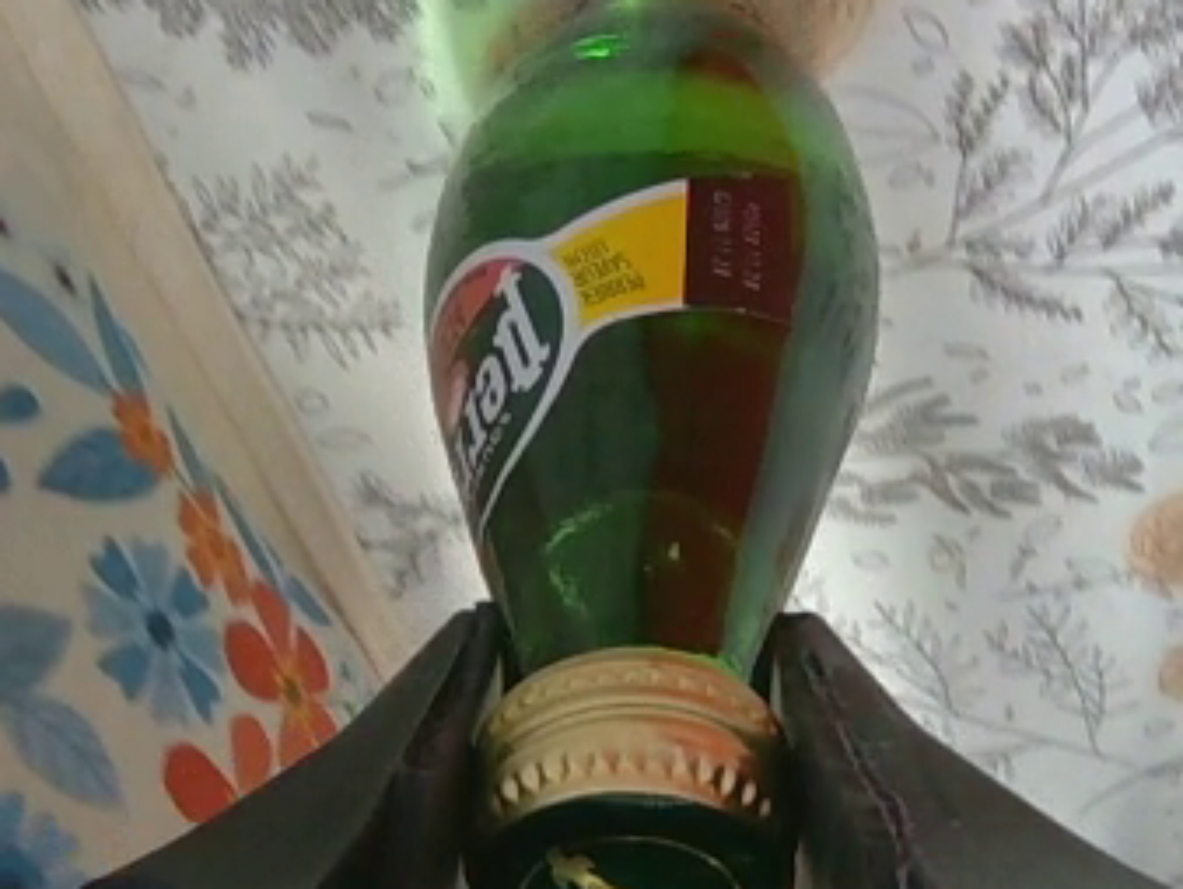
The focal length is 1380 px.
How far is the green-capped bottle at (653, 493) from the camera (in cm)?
16.1
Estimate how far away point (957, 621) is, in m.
0.330
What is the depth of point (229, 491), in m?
0.281
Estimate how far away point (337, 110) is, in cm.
26.9
